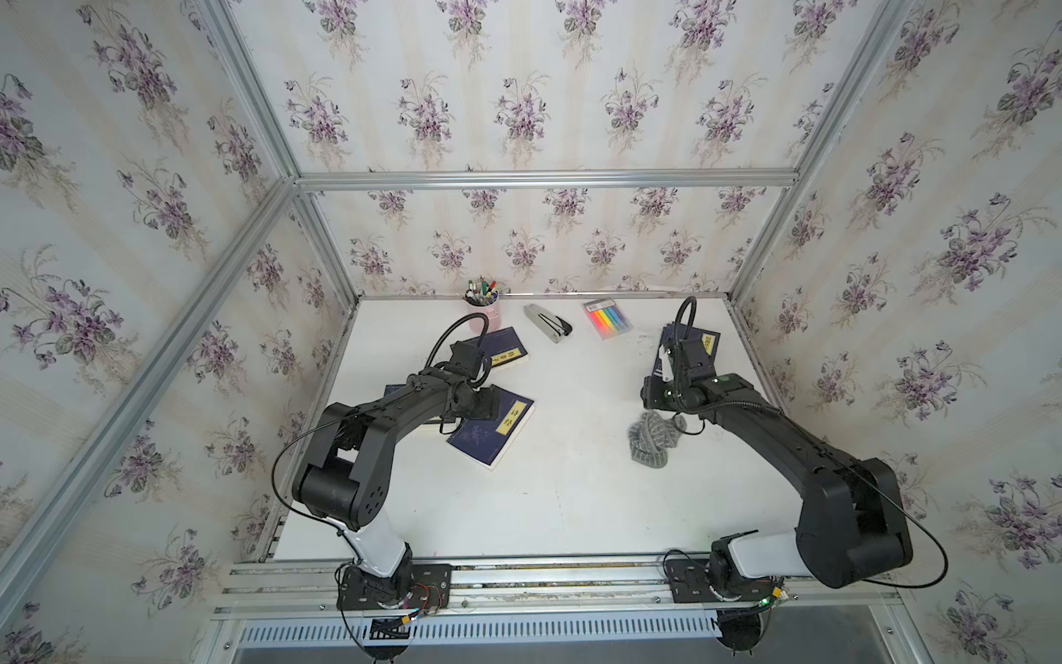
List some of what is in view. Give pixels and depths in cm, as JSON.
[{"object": "grey black stapler", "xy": [554, 331], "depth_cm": 112.1}]
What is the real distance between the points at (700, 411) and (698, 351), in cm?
11.0
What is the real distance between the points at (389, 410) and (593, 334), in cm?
72.3
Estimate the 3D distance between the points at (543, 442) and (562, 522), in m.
0.176
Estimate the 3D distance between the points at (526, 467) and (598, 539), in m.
0.206
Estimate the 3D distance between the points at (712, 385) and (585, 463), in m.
0.380
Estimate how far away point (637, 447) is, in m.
0.896
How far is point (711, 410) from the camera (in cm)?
62.4
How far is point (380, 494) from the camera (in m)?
0.497
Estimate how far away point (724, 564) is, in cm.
66.4
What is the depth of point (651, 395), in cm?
80.3
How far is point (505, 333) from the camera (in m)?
1.140
